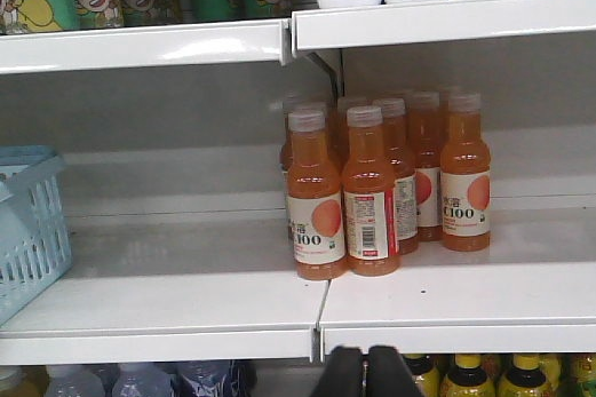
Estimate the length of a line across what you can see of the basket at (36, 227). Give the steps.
Actual size ≈ 19.2 cm
Edges: (36, 147), (36, 295)
Size in pixels = 295 − 147 = 148 px
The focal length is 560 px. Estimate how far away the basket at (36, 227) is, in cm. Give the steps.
Distance = focal length × actual size ÷ size in pixels = 560 × 19.2 ÷ 148 = 72.6 cm
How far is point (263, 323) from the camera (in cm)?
59.4
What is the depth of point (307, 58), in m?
0.809
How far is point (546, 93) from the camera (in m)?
0.810
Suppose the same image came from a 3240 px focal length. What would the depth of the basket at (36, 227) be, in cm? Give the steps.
Distance = focal length × actual size ÷ size in pixels = 3240 × 19.2 ÷ 148 = 420.3 cm
